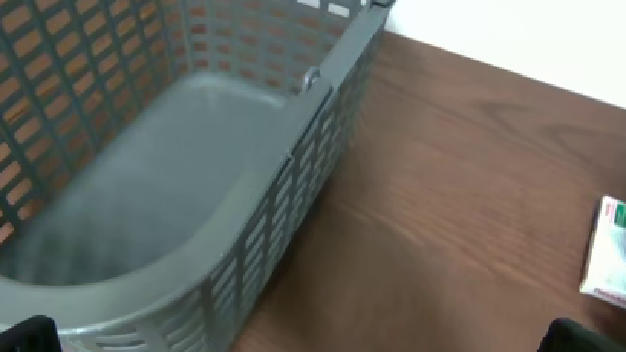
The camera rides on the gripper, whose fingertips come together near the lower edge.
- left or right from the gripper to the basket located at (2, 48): Left
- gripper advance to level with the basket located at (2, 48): 31.7 centimeters
